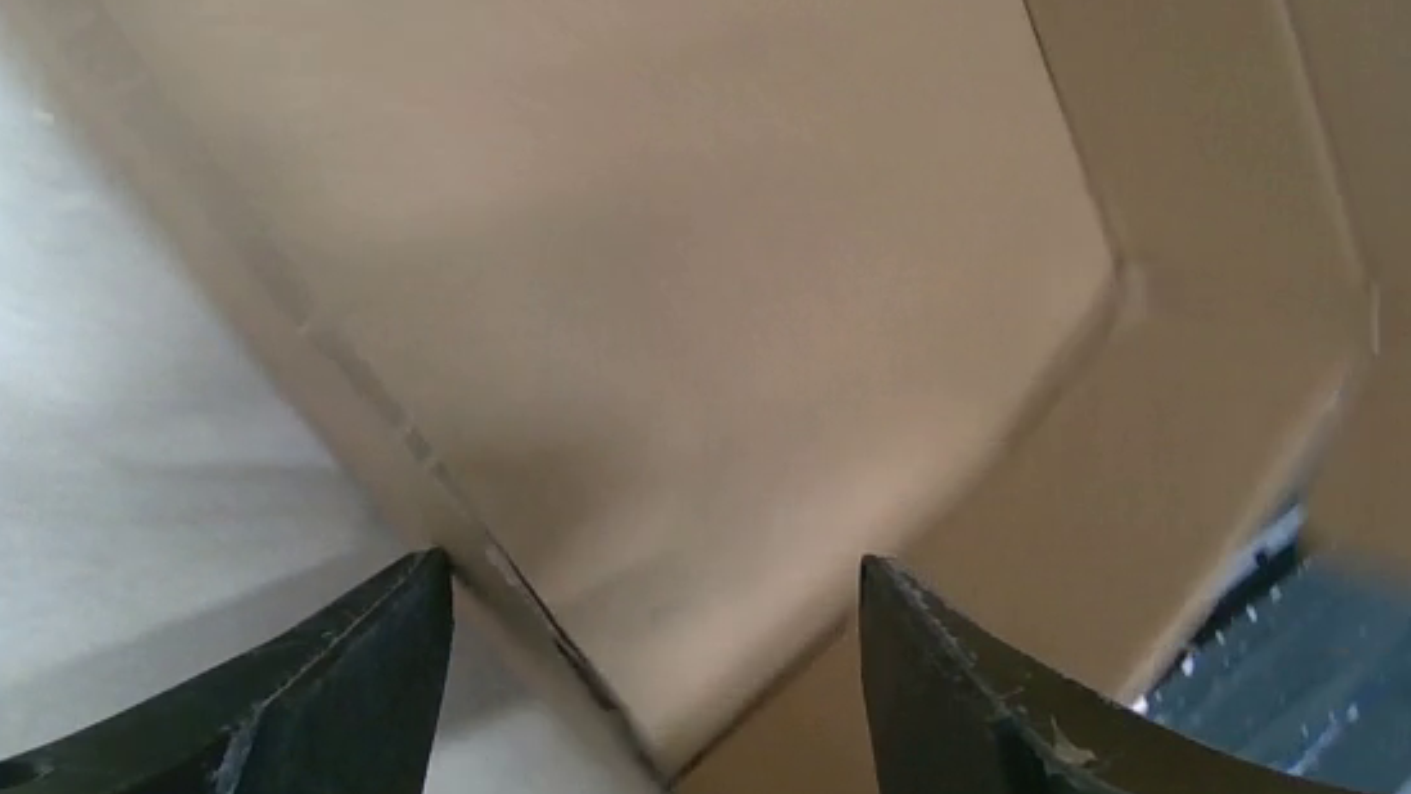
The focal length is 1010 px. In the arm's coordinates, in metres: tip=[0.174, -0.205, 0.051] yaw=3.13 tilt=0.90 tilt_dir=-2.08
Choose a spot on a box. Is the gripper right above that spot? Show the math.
Box: pixel (728, 188)
Spot straight below the gripper: (548, 528)
Error right in the picture: about 0.036 m
Error up in the picture: about 0.063 m
Picture right, in the arm's axes = (cos(yaw), sin(yaw)) = (cos(3.13), sin(3.13)) = (-1.000, 0.012)
Picture up, in the arm's axes = (-sin(yaw), cos(yaw)) = (-0.012, -1.000)
Move = error right * picture right + error up * picture up = 0.036 * (-1.000, 0.012) + 0.063 * (-0.012, -1.000) = (-0.037, -0.063) m
Target = tip + move = (0.174, -0.205) + (-0.037, -0.063) = (0.137, -0.268) m
Length of the move = sqrt((-0.037)^2 + (-0.063)^2) = 0.073 m
Lined up (within 0.02 m)? 0.073 >= 0.02, so no
